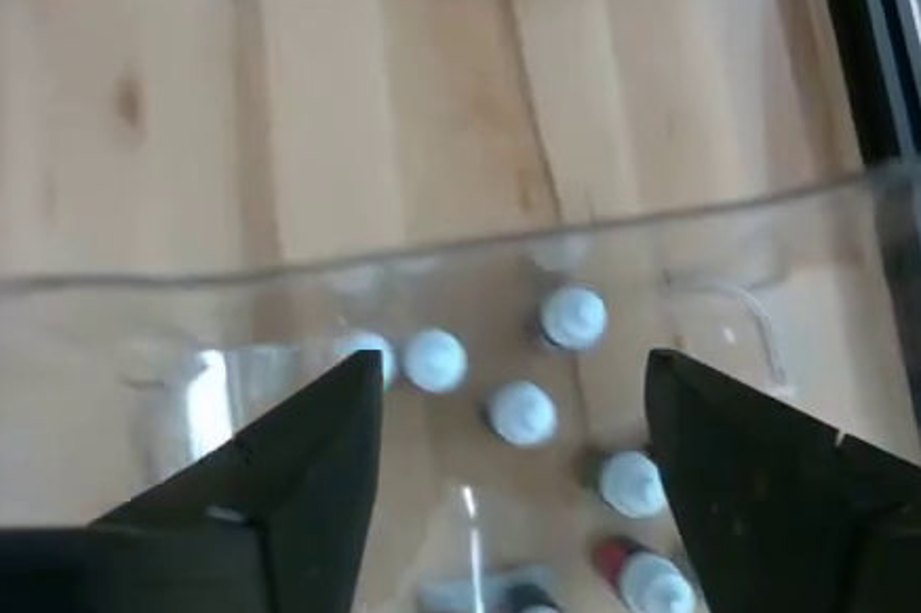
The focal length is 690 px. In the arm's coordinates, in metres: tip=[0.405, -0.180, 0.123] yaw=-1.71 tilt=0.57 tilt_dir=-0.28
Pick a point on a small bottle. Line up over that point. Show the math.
Small bottle: at (643, 576)
Where the gripper would land: (459, 400)
Gap right in the image ≈ 0.051 m
Gap up in the image ≈ -0.050 m
Image right, in the arm's axes = (cos(yaw), sin(yaw)) = (cos(-1.71), sin(-1.71)) = (-0.139, -0.990)
Image up, in the arm's axes = (-sin(yaw), cos(yaw)) = (0.990, -0.139)
Move = gap right × image right + gap up × image up = 0.051 × (-0.139, -0.990) + (-0.050) × (0.990, -0.139) = (-0.057, -0.044) m
Goal = tip + move = (0.405, -0.180) + (-0.057, -0.044) = (0.348, -0.224) m
Length of the move = √((-0.057)² + (-0.044)²) = 0.072 m
Lined up before moving (within 0.02 m)? 0.072 ≥ 0.02, so no
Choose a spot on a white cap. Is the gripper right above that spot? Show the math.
White cap: at (433, 354)
Where the gripper would land: (459, 400)
Gap right in the image ≈ -0.012 m
Gap up in the image ≈ 0.012 m
Image right, in the arm's axes = (cos(yaw), sin(yaw)) = (cos(-1.71), sin(-1.71)) = (-0.139, -0.990)
Image up, in the arm's axes = (-sin(yaw), cos(yaw)) = (0.990, -0.139)
Move = gap right × image right + gap up × image up = -0.012 × (-0.139, -0.990) + 0.012 × (0.990, -0.139) = (0.014, 0.010) m
Goal = tip + move = (0.405, -0.180) + (0.014, 0.010) = (0.419, -0.170) m
Length of the move = √(0.014² + 0.010²) = 0.017 m
Lined up (within 0.02 m)? 0.017 < 0.02, so yes
